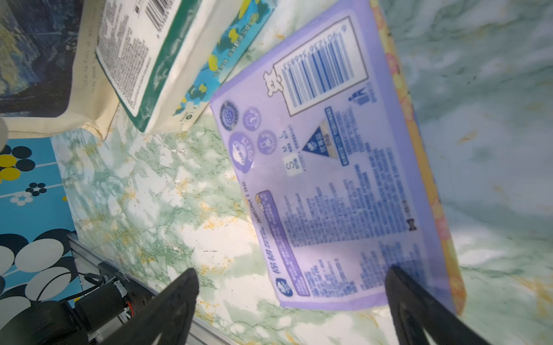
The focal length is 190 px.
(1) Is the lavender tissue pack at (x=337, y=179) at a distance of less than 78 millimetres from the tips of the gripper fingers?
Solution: Yes
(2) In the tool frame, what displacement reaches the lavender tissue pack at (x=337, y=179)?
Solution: Right: 23 millimetres, up: 44 millimetres, forward: 15 millimetres
